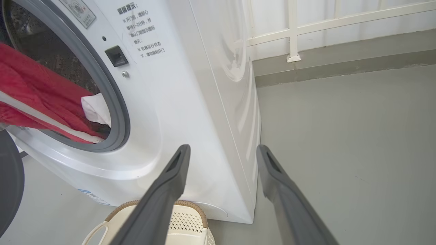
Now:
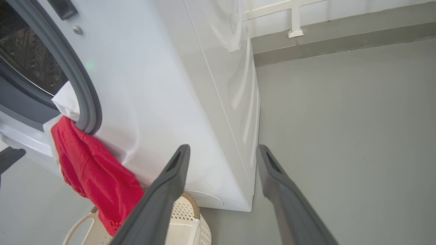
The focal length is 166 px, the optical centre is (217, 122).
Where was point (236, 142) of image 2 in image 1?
[240, 159]
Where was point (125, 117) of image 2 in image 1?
[149, 137]
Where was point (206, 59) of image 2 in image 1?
[219, 95]
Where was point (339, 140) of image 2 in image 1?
[334, 158]
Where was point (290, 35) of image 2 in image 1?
[288, 60]
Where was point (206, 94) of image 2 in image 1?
[218, 122]
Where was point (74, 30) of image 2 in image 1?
[123, 74]
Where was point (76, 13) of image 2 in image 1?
[127, 63]
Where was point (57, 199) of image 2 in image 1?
[66, 209]
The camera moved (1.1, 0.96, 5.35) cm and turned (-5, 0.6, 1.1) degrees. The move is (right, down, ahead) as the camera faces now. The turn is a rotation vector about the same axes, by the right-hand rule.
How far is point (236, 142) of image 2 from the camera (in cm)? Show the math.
Same point in image 1: (240, 159)
Lens distortion: small
Without the rotation = (240, 159) rotated by (5, -0.6, -1.1) degrees = (238, 144)
Disparity in x = 238 − 236 = 2 px, too small to triangulate
Depth by eye ≈ 28.7 cm
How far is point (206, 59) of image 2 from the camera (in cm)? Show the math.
Same point in image 1: (219, 95)
Lens distortion: small
Without the rotation = (219, 95) rotated by (5, -0.6, -1.1) degrees = (217, 80)
Disparity in y = 80 − 59 = 21 px
Pixels from centre = 80 − 122 = -42 px
Depth = (focal length × move down − pixels from centre × move ahead) / disparity = (166 × 0.96 − (-42) × 5.35) / 21 = (159.36 − (-224.7)) / 21 = 384.06 / 21 = 18.3 cm
